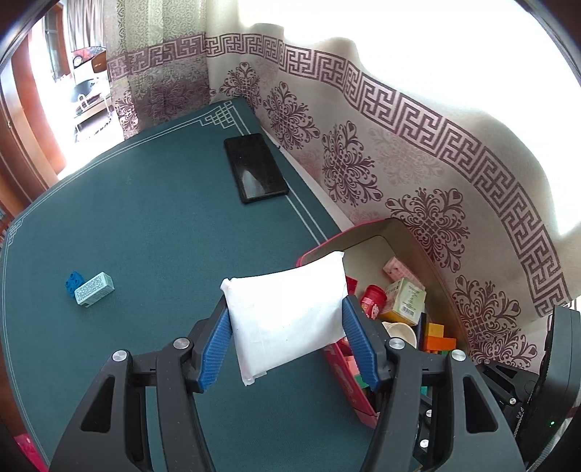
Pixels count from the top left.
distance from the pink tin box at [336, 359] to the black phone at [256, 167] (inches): 12
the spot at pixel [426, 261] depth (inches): 11
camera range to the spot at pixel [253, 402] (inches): 8
